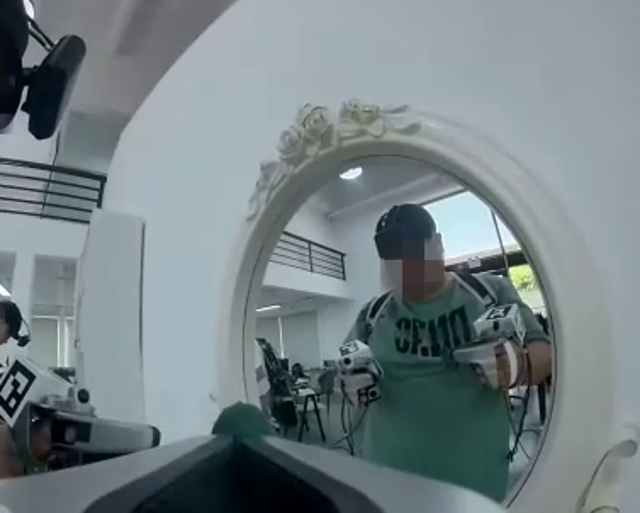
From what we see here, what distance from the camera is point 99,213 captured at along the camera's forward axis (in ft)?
2.802

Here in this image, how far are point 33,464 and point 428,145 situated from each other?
1.709ft

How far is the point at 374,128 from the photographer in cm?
31.9

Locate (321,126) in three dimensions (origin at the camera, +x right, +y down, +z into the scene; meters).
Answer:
(0.009, -0.180, 0.356)

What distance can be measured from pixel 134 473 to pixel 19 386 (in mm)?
251

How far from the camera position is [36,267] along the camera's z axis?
5.477 ft

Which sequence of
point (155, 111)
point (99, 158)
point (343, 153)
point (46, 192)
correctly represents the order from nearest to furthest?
point (343, 153)
point (155, 111)
point (46, 192)
point (99, 158)

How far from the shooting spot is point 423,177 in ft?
1.042

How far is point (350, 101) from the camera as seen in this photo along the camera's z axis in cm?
33.9

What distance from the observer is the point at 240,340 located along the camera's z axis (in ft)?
1.440

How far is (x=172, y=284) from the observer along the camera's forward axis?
27.13 inches

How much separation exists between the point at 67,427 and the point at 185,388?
0.481m

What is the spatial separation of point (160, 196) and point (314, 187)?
76.5 cm

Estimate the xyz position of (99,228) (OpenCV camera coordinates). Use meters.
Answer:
(-0.909, -0.165, 0.837)

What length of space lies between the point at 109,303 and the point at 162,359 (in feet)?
1.253

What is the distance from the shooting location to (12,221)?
1482 mm

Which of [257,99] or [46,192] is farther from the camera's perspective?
[46,192]

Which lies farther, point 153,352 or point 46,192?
point 46,192

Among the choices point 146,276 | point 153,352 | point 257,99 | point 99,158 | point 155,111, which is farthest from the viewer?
point 99,158

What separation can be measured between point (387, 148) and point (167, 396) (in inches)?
32.89

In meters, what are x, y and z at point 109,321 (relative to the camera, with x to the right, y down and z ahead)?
(-0.814, 0.233, 0.756)

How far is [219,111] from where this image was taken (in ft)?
2.109

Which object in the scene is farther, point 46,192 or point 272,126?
point 46,192
